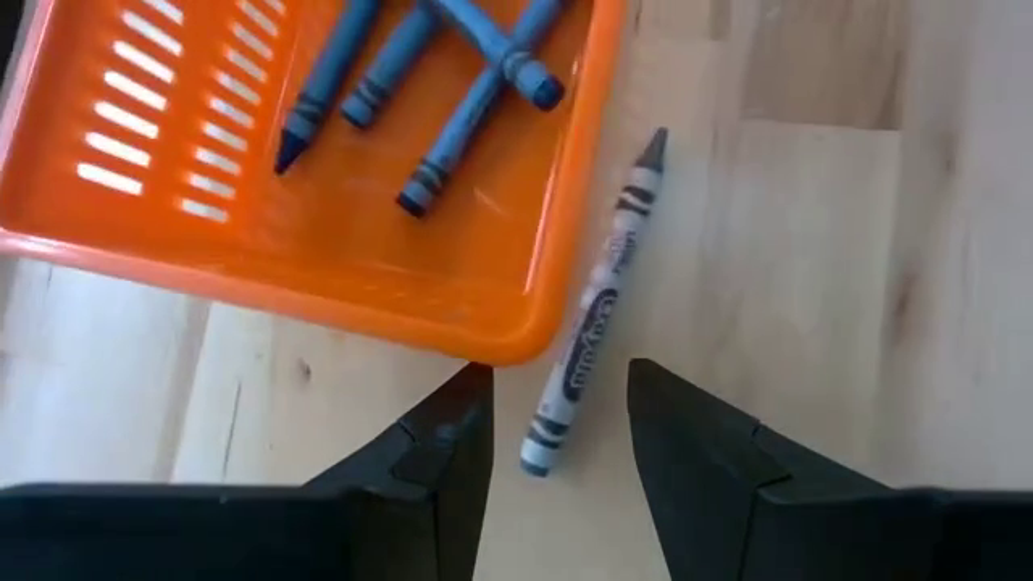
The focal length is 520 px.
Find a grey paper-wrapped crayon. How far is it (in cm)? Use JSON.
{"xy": [596, 328], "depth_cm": 12.7}
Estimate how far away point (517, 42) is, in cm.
13.3
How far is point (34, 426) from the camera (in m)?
0.155
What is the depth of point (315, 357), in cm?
14.3
